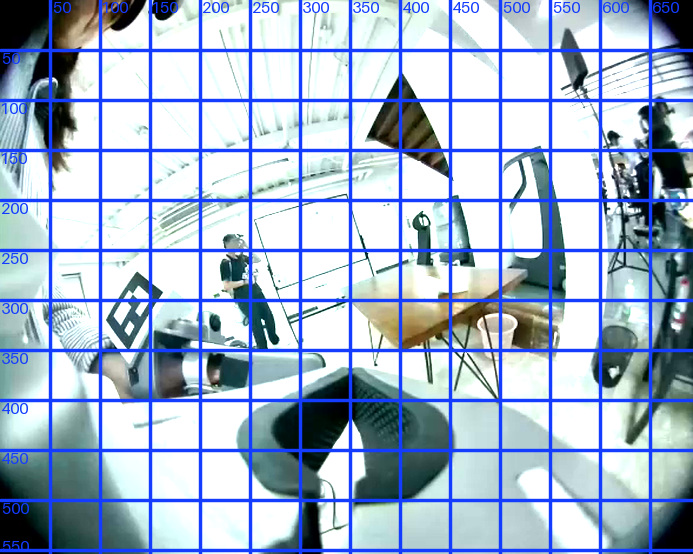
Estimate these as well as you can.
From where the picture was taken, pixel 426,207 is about 4.07 m away.
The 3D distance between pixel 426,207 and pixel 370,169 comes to 1.73 m.
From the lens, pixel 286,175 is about 3.21 m away.
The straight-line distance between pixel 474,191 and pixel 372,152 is 2.64 m.
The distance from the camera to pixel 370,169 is 3.43 m.
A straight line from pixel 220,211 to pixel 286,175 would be 1.46 m long.
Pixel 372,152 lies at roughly 3.09 m from the camera.
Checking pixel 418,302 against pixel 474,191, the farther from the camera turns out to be pixel 474,191.
